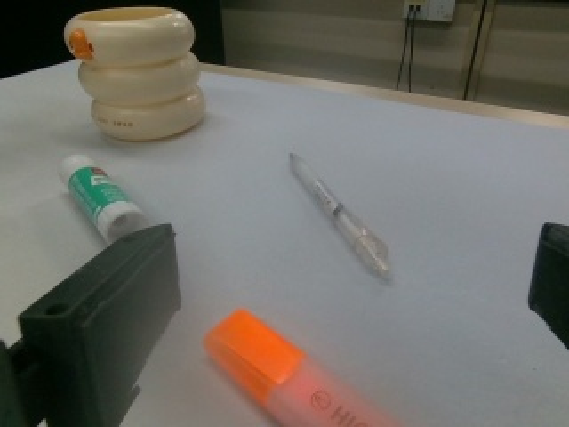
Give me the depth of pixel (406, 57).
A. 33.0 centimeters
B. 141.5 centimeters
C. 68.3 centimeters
B
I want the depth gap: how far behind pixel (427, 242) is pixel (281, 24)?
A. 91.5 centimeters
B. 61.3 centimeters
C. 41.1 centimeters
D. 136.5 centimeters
D
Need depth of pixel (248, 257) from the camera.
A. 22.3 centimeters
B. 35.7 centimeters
A
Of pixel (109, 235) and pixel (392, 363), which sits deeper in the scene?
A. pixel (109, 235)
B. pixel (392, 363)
A
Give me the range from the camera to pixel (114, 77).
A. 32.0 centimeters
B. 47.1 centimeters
A
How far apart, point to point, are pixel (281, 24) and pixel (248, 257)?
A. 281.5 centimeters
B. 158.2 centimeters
B
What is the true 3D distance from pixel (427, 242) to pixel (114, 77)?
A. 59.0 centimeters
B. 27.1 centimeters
B
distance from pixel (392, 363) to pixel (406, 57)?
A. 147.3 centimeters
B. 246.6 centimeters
A
